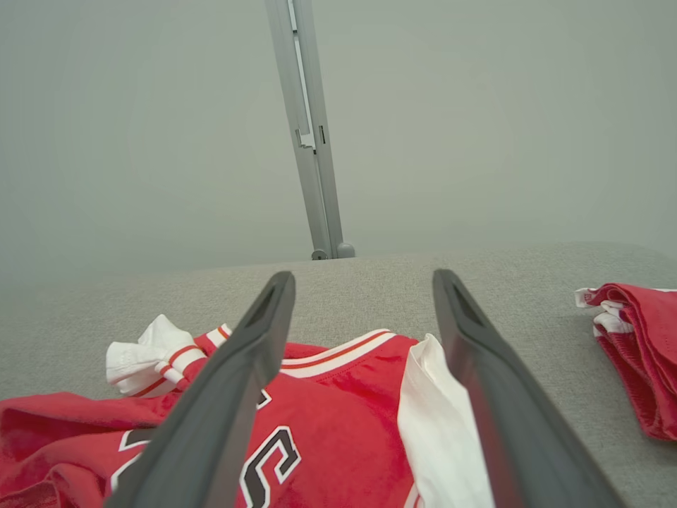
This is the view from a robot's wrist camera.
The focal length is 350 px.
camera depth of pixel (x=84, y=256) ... 864mm
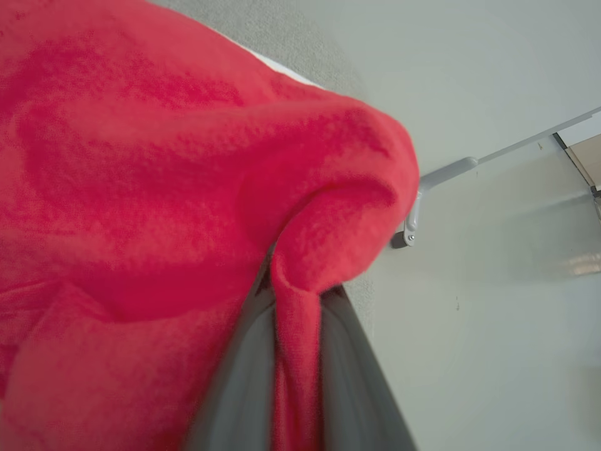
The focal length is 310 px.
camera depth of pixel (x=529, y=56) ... 514mm
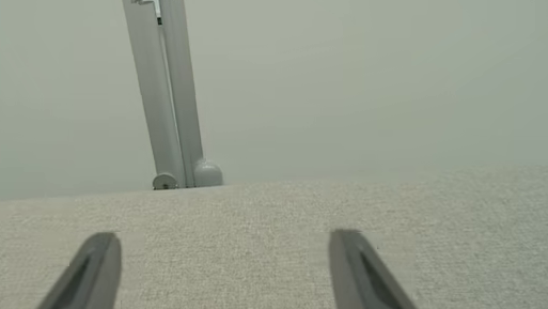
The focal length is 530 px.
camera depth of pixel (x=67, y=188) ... 733mm
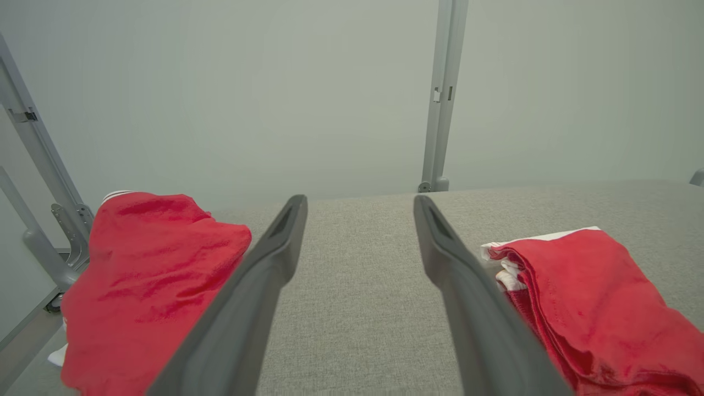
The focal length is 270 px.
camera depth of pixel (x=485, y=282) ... 68mm
